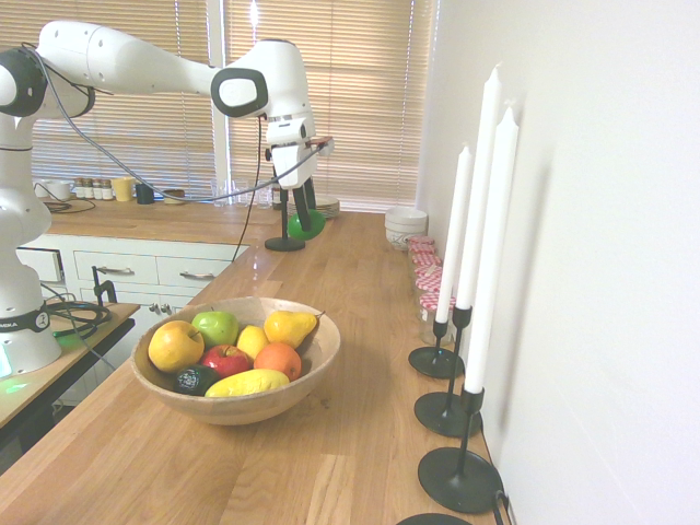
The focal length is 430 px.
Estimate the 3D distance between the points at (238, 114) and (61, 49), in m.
0.32
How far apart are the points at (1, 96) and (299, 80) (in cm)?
50.9
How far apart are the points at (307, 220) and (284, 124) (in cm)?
18.9
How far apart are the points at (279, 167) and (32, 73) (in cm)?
45.5
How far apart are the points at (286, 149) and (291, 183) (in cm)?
6.0
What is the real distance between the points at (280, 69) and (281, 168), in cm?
17.3
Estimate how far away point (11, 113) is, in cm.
75.9
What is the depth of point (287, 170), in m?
0.76
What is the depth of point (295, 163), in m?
0.76
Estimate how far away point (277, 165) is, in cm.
76.3
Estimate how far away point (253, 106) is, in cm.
77.3
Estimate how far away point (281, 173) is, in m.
0.77
